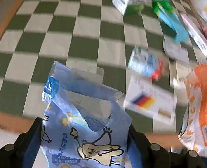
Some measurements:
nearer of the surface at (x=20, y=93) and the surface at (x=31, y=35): surface at (x=20, y=93)
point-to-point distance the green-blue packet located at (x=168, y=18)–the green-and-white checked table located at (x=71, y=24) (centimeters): 34
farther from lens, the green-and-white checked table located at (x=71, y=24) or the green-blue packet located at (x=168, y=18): green-blue packet
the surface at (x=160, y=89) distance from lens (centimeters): 34
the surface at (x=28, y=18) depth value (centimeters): 35
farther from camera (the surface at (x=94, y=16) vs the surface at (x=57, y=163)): surface at (x=94, y=16)
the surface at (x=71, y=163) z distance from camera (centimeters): 10
